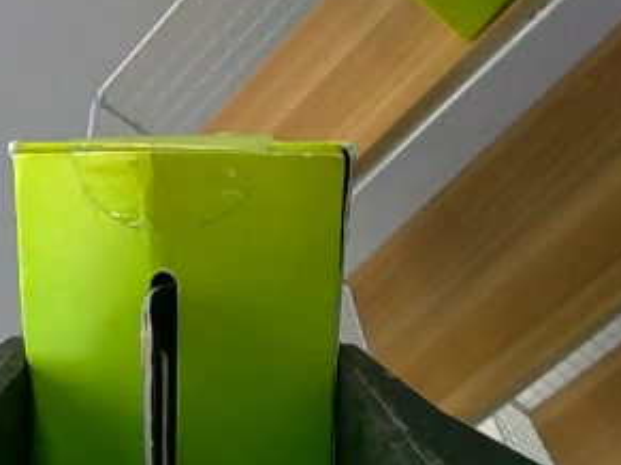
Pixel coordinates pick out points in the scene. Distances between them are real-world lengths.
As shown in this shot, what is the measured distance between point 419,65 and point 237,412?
0.297 m

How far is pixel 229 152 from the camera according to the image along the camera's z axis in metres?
0.120

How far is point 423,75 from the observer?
391mm

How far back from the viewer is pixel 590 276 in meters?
0.483

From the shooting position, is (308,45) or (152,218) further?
(308,45)

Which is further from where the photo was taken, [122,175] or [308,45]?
[308,45]

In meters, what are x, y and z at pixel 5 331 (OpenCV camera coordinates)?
(-0.272, 0.089, 0.721)

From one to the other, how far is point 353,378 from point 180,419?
0.026 metres

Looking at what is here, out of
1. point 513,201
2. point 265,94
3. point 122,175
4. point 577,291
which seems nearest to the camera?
point 122,175

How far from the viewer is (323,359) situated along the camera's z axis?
0.129m

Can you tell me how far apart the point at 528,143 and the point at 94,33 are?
1.009 feet

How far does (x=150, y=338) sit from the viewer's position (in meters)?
0.122

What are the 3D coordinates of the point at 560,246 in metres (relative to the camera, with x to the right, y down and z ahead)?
(0.142, 0.008, 0.511)

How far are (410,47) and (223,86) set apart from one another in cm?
19.4

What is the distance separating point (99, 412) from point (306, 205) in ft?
0.146

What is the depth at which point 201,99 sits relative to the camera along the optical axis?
0.579 m

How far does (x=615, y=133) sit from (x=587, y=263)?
90 mm

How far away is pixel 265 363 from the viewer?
12.7 cm

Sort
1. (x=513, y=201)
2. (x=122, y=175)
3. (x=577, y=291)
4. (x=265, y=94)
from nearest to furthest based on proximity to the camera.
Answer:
(x=122, y=175), (x=577, y=291), (x=265, y=94), (x=513, y=201)

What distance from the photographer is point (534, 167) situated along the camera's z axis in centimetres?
56.6

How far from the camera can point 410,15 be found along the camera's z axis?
0.434m

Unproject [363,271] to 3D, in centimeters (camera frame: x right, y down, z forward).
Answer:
(3.8, 3.0, 64.7)

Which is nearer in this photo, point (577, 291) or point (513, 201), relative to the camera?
point (577, 291)
